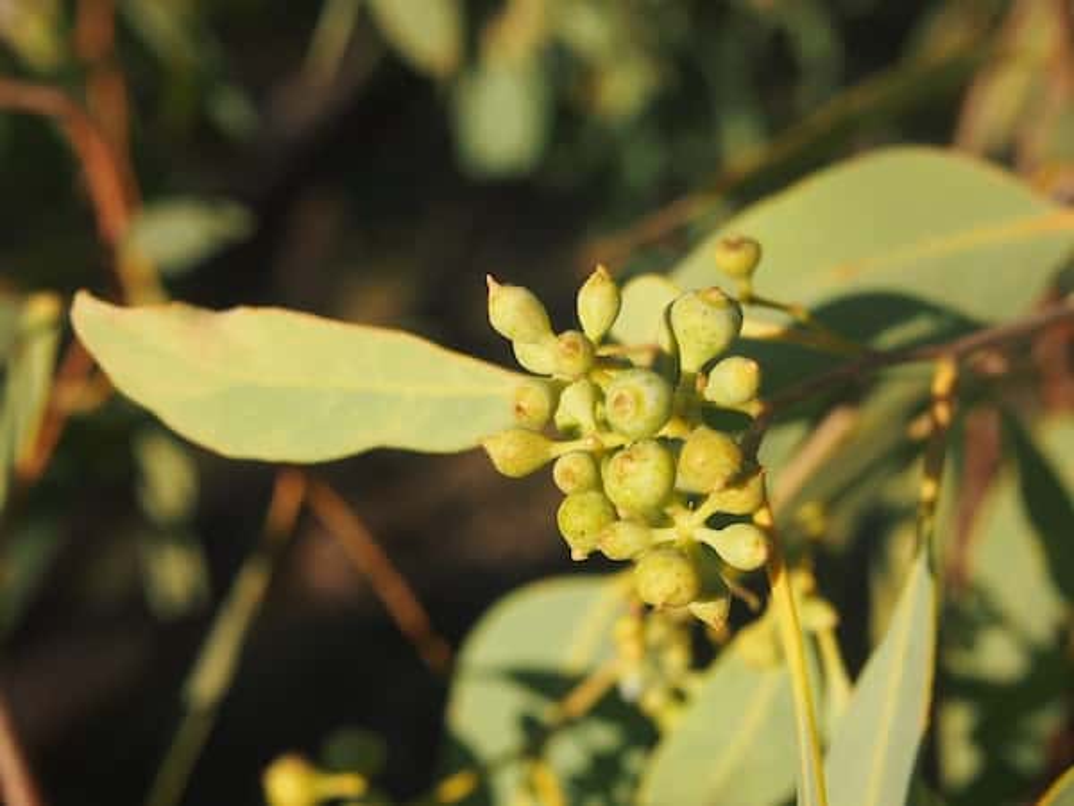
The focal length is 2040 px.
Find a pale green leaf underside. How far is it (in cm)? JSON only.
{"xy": [294, 382], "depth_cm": 19.7}
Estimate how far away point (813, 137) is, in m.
0.277
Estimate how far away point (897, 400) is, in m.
0.234
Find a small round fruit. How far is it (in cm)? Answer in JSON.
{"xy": [704, 326], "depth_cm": 17.1}
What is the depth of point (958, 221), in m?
0.239
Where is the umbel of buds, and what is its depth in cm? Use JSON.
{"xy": [641, 436], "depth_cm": 16.6}
